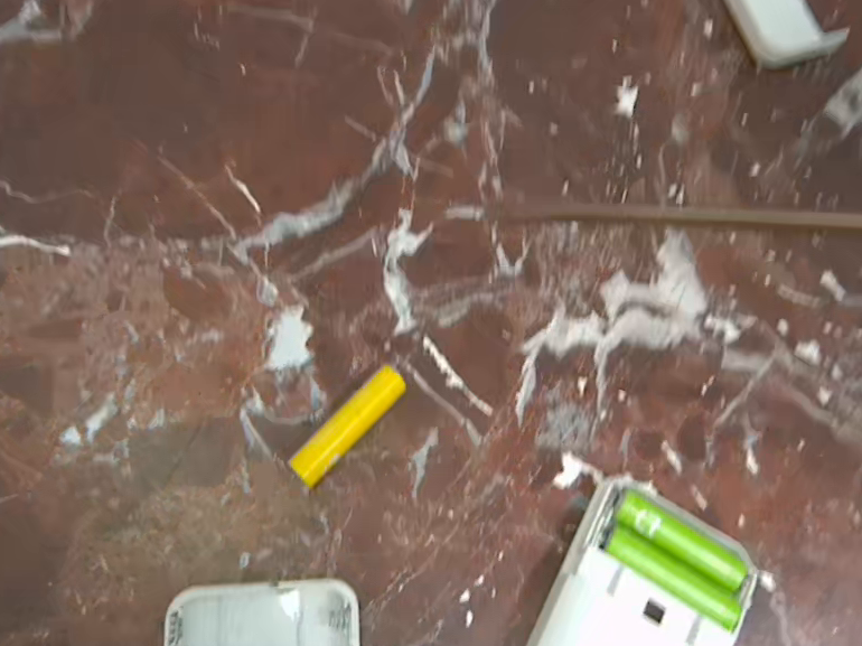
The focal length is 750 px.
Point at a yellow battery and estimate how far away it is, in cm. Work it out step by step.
Location: (378, 394)
Opposite edges: (299, 475), (398, 373)
Size in the image = √((398 - 299)² + (475 - 373)²) = 142 px
Actual size ≈ 4.2 cm
Depth = focal length · actual size / size in the image = 750 · 4.2 / 142 = 22.2 cm
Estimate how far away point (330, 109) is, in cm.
27.6
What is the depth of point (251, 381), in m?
0.243
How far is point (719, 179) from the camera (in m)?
0.286
